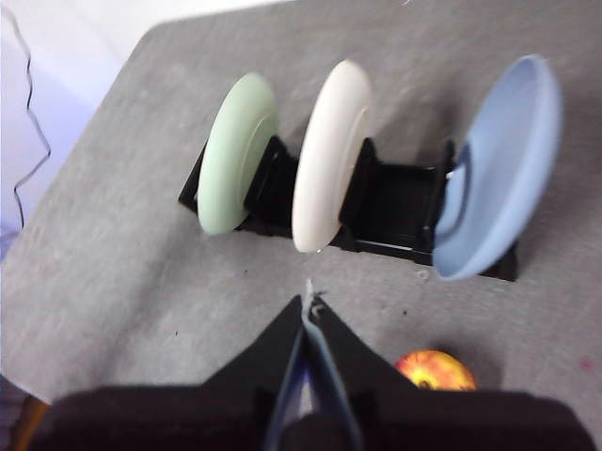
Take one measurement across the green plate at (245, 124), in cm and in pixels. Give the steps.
True size ≈ 17.9 cm
Opposite edges: (208, 232), (262, 78)
Size in pixels = √((262 - 208)² + (232 - 78)²) = 163 px
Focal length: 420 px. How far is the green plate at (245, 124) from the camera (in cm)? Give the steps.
Distance = focal length · true size / size in pixels = 420 · 17.9 / 163 = 46.1 cm
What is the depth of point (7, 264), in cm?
79.9
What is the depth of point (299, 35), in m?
0.736
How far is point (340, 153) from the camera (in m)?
0.361
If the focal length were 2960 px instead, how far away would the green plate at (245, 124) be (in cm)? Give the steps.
Distance = focal length · true size / size in pixels = 2960 · 17.9 / 163 = 325.1 cm
